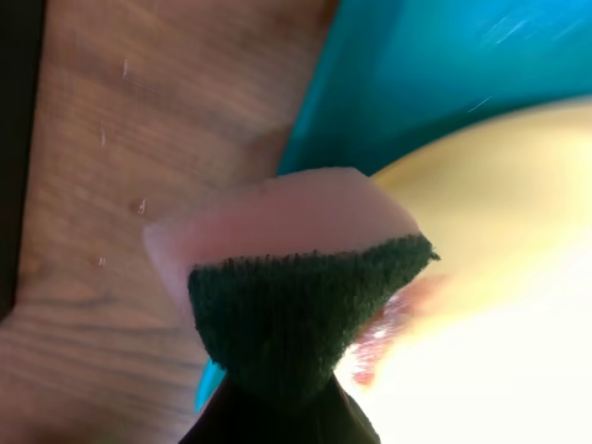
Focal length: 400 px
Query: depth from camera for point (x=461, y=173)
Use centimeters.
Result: About 11.8 cm.
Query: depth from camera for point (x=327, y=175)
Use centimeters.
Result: About 12.3 cm.
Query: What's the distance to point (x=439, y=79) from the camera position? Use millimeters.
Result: About 115 mm.
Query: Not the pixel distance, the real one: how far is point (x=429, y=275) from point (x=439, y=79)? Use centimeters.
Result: About 6.0 cm.
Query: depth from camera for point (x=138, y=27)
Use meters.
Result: About 0.126 m.
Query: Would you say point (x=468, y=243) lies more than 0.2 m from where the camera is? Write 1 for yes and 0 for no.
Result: 0
